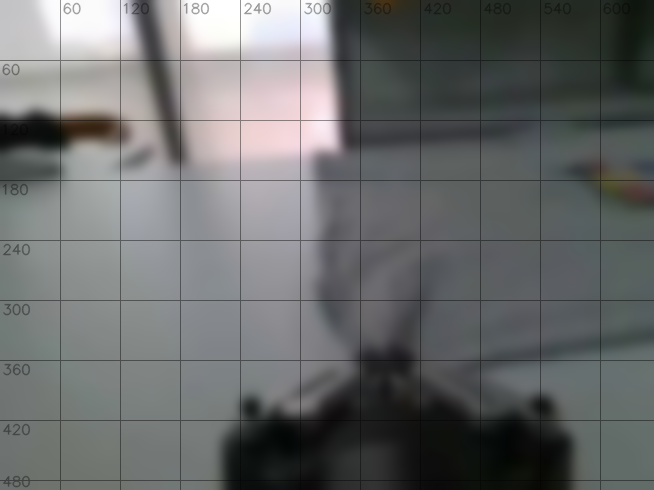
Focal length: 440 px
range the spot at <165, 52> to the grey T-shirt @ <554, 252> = 174.3 centimetres
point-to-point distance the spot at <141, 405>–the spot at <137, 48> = 180.7 centimetres
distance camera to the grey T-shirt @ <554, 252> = 31.0 centimetres
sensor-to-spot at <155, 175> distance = 63.4 centimetres
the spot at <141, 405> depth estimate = 22.1 centimetres
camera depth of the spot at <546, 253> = 30.9 centimetres
